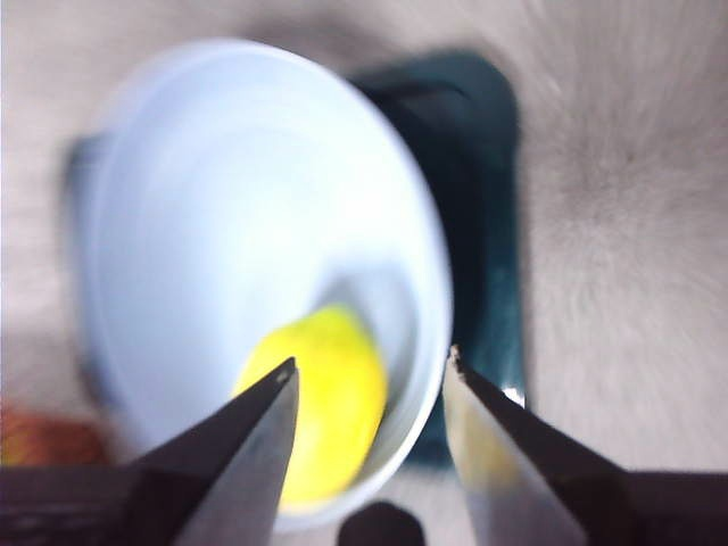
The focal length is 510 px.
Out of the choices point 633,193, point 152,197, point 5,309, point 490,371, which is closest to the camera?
point 633,193

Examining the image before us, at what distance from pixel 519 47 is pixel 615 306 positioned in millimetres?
93

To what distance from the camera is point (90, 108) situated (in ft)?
0.961

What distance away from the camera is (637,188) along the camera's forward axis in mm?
162

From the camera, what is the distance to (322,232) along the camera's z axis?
0.217 metres

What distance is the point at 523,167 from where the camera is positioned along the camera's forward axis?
7.03 inches

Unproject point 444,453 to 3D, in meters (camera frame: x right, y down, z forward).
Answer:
(0.028, 0.072, 0.203)

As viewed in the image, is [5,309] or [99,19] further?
[5,309]

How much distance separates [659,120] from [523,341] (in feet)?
0.271

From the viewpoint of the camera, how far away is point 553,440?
8.9cm

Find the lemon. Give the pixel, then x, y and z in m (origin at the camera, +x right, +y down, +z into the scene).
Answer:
(324,398), at (-0.016, 0.043, 0.172)

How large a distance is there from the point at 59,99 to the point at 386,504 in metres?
0.293

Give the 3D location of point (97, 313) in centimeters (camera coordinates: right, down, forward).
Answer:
(-13.9, 2.1, 26.1)

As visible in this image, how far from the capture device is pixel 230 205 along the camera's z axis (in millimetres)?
236

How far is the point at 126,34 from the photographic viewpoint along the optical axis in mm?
269

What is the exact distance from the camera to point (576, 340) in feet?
0.584

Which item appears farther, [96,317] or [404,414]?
[96,317]

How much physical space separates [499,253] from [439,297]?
0.031m
